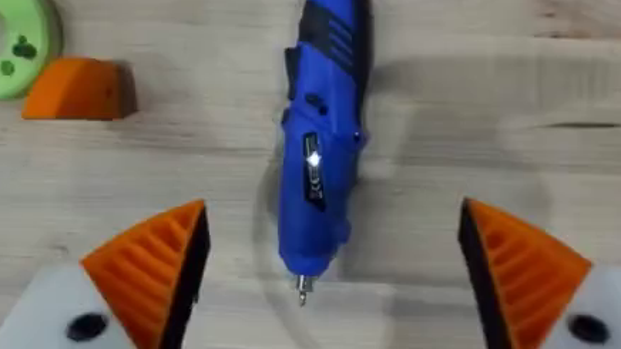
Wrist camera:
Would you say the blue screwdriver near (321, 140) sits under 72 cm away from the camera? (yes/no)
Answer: Yes
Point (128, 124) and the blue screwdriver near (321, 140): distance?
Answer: 14.7 cm
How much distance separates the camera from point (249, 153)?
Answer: 37.6 cm
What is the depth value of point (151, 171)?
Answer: 38.2 cm
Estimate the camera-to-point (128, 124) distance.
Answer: 37.9 cm
